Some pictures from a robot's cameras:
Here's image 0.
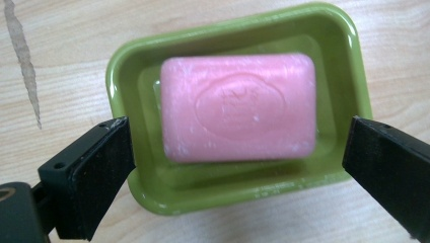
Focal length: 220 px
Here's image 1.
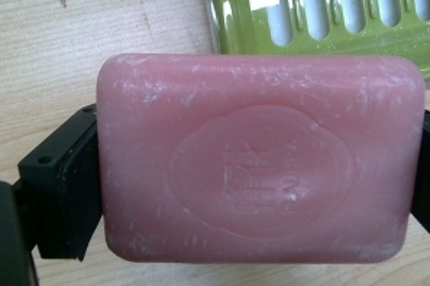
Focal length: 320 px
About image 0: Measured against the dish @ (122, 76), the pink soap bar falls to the right in the image.
